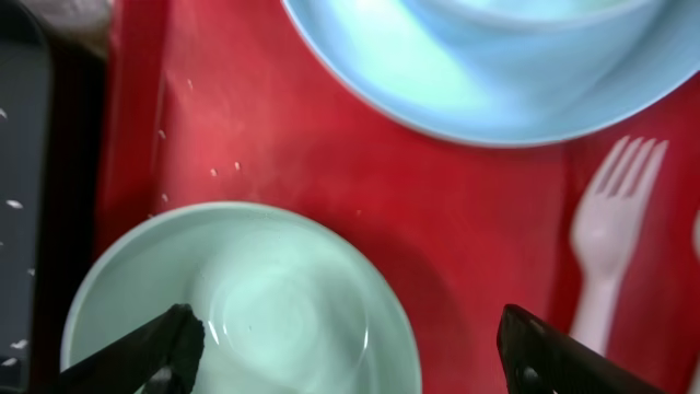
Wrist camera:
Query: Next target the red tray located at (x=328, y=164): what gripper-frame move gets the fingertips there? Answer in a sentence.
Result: Move the gripper 0.9 cm to the left, 1.7 cm up and 7.5 cm forward.
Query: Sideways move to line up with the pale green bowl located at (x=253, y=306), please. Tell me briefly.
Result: Estimate: 4.4 cm to the left.
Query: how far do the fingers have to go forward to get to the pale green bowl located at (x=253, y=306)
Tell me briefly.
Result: Roughly 5.2 cm.
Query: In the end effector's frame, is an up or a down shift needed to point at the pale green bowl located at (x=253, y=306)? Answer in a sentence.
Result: In gripper coordinates, the vertical direction toward the pale green bowl located at (x=253, y=306) is down.
